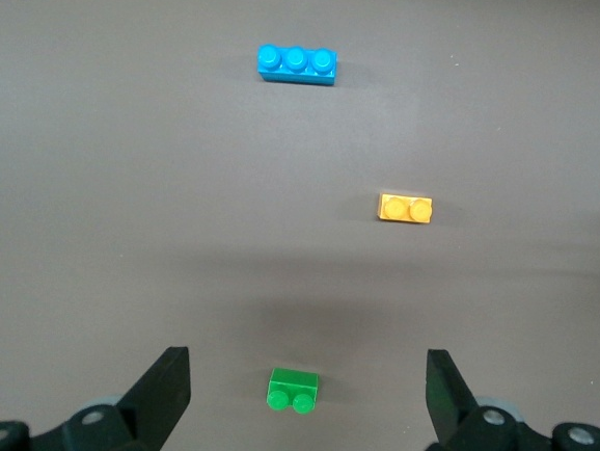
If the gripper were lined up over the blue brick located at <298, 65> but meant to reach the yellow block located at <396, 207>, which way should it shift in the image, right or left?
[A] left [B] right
[B]
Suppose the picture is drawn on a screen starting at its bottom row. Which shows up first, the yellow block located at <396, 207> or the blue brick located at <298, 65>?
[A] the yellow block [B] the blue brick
[A]
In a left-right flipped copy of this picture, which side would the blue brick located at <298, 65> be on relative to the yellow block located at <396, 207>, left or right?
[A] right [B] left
[A]
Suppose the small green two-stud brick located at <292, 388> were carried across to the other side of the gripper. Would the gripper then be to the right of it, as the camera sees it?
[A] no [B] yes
[A]
